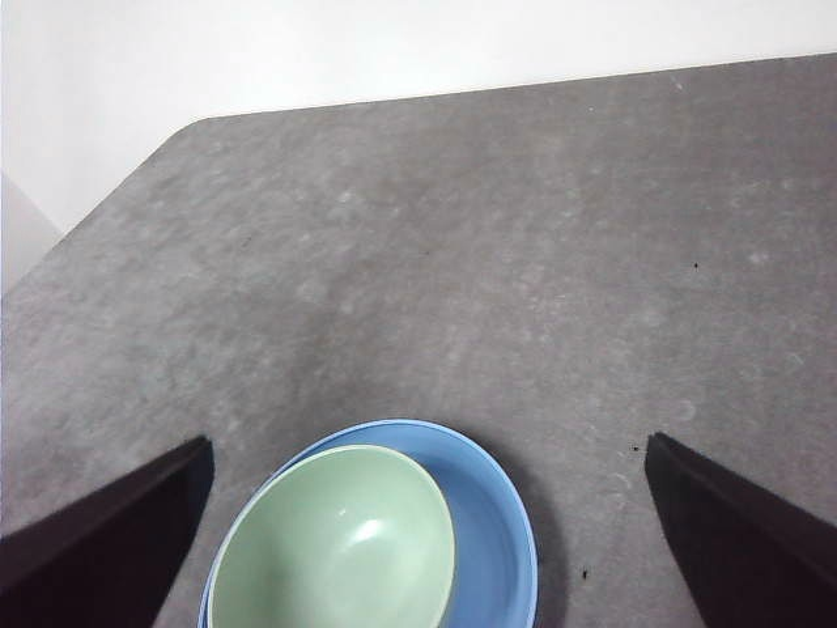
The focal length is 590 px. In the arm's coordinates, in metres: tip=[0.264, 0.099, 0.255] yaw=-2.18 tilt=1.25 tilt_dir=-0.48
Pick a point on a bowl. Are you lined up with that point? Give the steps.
Bowl: at (334, 543)
Going straight down, the gripper lands: below the picture
Offset right in the picture ≈ -0.140 m
Offset up in the picture ≈ 0.107 m
Picture right, in the arm's axes = (cos(yaw), sin(yaw)) = (cos(-2.18), sin(-2.18)) = (-0.572, -0.820)
Picture up, in the arm's axes = (-sin(yaw), cos(yaw)) = (0.820, -0.572)
Move = offset right × picture right + offset up × picture up = -0.140 × (-0.572, -0.820) + 0.107 × (0.820, -0.572) = (0.168, 0.054) m
Goal = tip + move = (0.264, 0.099) + (0.168, 0.054) = (0.432, 0.153) m
Distance to move = √(0.168² + 0.054²) = 0.176 m
Lined up (within 0.02 m)? 0.176 ≥ 0.02, so no
